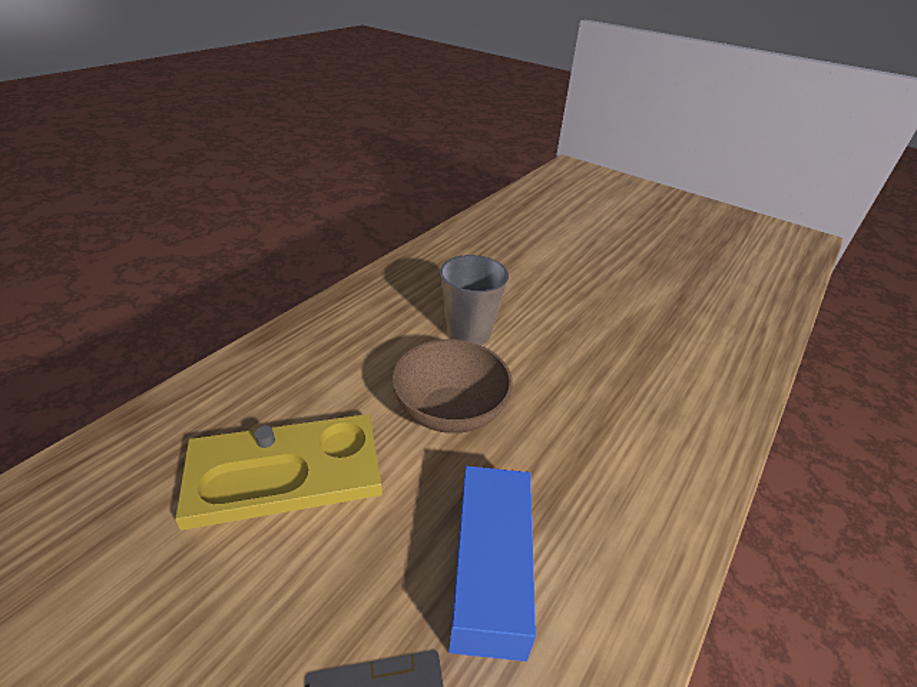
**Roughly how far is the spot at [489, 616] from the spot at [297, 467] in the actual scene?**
~209 mm

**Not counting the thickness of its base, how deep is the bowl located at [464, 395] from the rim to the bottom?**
~39 mm

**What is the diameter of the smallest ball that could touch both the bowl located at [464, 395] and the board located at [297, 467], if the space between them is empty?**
~29 mm

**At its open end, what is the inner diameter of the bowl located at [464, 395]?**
~106 mm

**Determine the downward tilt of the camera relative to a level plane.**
~40°

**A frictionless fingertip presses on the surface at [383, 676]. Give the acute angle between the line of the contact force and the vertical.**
~0°

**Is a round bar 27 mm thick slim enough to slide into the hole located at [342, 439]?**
yes

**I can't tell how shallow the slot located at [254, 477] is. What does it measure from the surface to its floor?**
~11 mm

